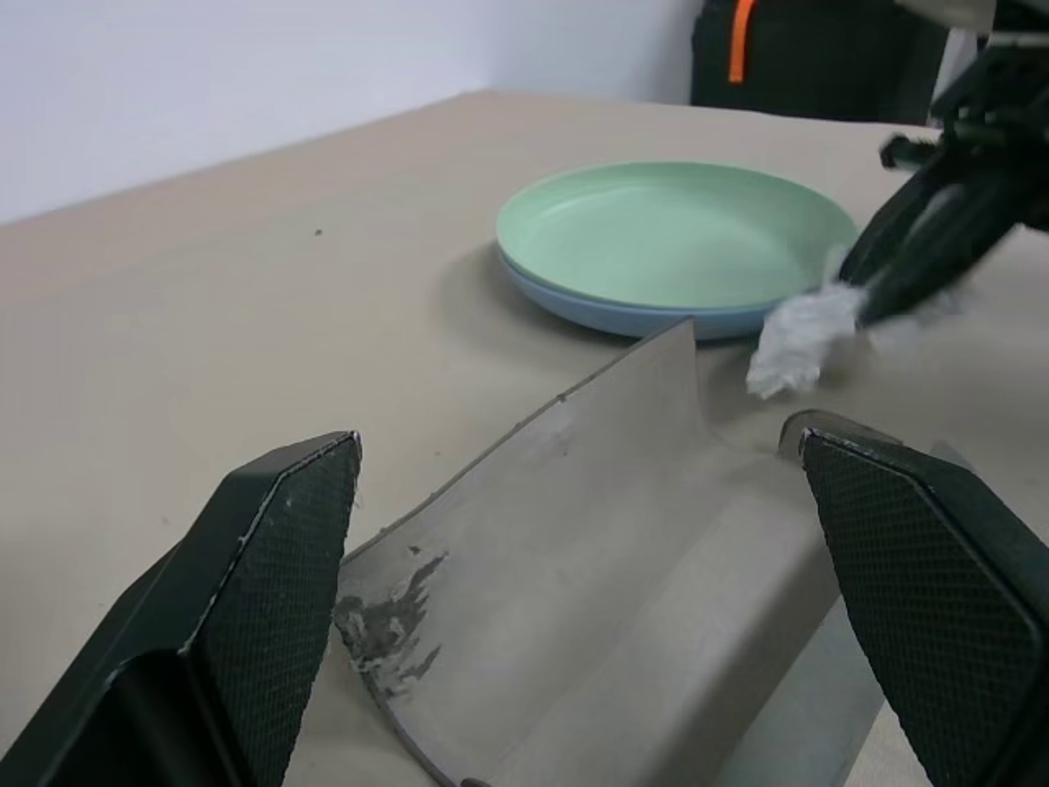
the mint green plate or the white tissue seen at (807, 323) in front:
The white tissue
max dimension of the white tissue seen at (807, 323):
5 centimeters
